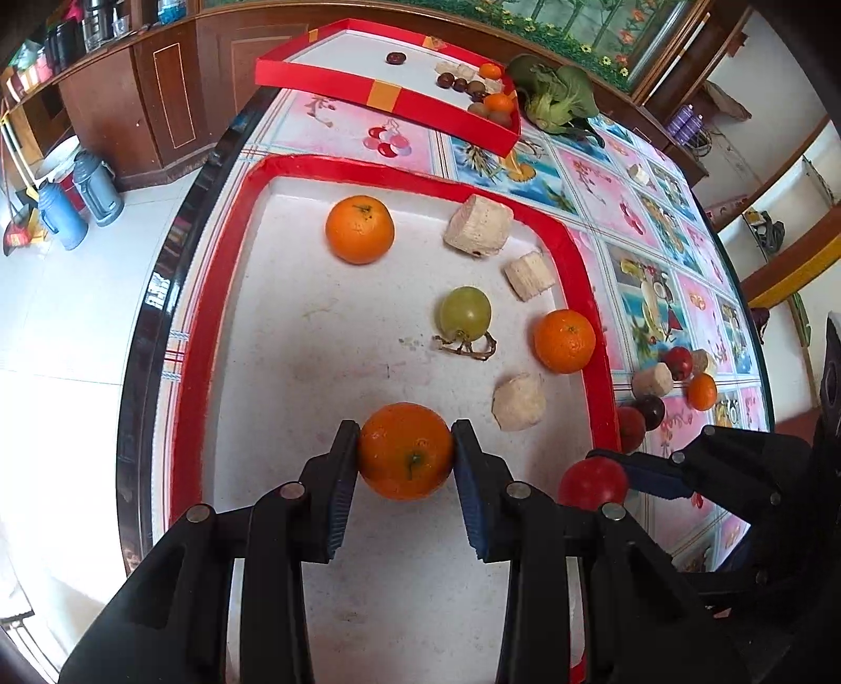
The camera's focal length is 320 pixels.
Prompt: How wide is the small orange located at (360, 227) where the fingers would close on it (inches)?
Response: 1.3 inches wide.

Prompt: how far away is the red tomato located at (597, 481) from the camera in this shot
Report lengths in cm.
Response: The camera is 10.9 centimeters from the red tomato located at (597, 481).

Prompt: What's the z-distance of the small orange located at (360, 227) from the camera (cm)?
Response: 14.5 centimeters or so.

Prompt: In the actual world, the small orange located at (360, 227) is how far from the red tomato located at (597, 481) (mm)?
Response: Around 155 millimeters.

